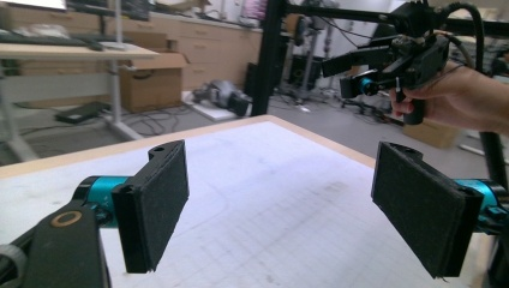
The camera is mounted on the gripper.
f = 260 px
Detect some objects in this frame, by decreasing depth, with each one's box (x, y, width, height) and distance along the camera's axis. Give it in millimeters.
- wooden drawer cabinet: [220, 29, 42, 60]; 3411 mm
- wooden drawer cabinet: [182, 62, 39, 28]; 3094 mm
- wooden drawer cabinet: [178, 38, 43, 24]; 2966 mm
- wooden drawer cabinet: [180, 23, 43, 17]; 2848 mm
- cardboard box: [403, 120, 57, 29]; 2768 mm
- wooden drawer cabinet: [107, 18, 73, 22]; 2687 mm
- cardboard box: [120, 32, 67, 81]; 2409 mm
- wooden drawer cabinet: [7, 7, 93, 25]; 2040 mm
- wooden drawer cabinet: [18, 60, 89, 16]; 1981 mm
- black keyboard: [70, 34, 62, 9]; 1539 mm
- white desk: [0, 44, 157, 117]; 1494 mm
- black keyboard: [0, 34, 88, 13]; 1391 mm
- white desk: [0, 116, 492, 172]; 403 mm

